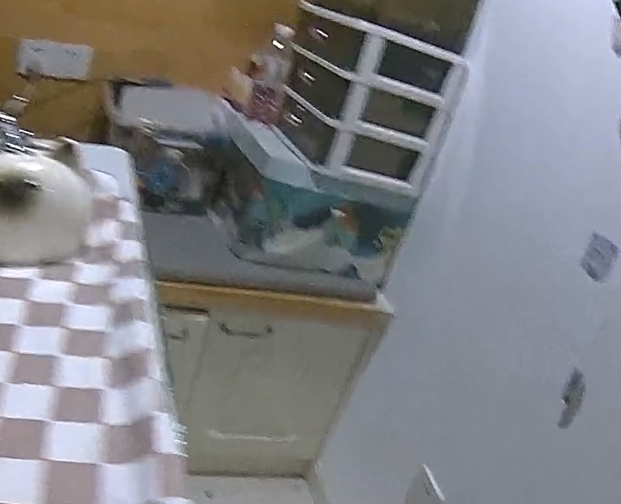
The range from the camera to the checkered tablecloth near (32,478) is 37 cm.
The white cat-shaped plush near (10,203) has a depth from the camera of 57 cm.
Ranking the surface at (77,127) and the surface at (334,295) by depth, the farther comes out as the surface at (77,127).
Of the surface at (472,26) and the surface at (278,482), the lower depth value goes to the surface at (472,26).
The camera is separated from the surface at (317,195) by 121 cm.
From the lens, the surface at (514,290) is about 100 cm away.
